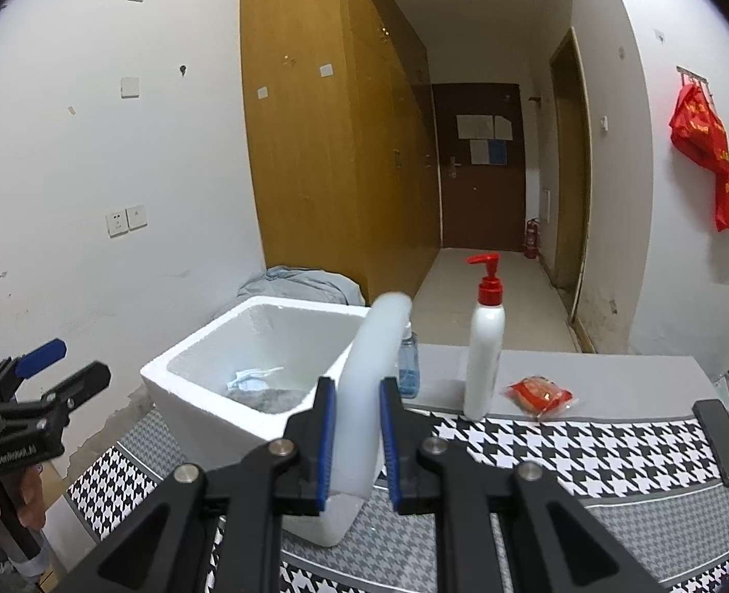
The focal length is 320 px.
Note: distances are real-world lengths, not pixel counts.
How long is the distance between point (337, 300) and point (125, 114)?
3.970ft

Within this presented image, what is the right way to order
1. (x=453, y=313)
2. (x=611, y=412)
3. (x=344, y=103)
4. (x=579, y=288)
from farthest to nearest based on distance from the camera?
(x=453, y=313)
(x=579, y=288)
(x=344, y=103)
(x=611, y=412)

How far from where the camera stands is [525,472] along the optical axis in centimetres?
5.9

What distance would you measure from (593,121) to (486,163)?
82.06 inches

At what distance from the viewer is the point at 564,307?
216.0cm

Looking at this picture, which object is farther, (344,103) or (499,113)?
(499,113)

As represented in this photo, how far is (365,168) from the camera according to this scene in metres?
1.43

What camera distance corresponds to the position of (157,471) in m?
0.29

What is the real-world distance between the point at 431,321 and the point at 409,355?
5.988 feet

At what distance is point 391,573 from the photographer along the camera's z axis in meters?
0.19

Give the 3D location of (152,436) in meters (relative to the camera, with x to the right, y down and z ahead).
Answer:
(-0.309, 0.203, 0.349)

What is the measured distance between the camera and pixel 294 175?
142.8 cm

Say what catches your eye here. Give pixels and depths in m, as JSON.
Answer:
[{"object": "upright foam tube", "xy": [372, 366], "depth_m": 0.129}, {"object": "foam box", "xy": [191, 391], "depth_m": 0.197}]

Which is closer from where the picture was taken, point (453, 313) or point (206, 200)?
point (206, 200)

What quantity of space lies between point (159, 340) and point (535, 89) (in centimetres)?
392.0

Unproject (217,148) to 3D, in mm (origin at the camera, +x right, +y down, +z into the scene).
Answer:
(-688, -704, 1255)

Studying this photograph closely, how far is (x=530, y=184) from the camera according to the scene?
3169 mm

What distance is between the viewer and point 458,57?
2831mm
